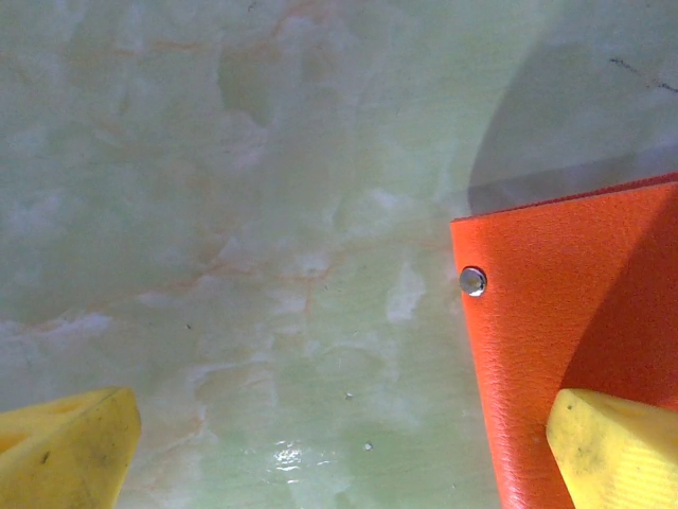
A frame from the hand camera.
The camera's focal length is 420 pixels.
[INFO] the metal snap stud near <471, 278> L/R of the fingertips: right
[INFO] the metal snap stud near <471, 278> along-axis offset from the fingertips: 0.009 m
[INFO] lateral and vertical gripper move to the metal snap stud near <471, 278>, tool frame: right: 0.028 m, up: 0.023 m
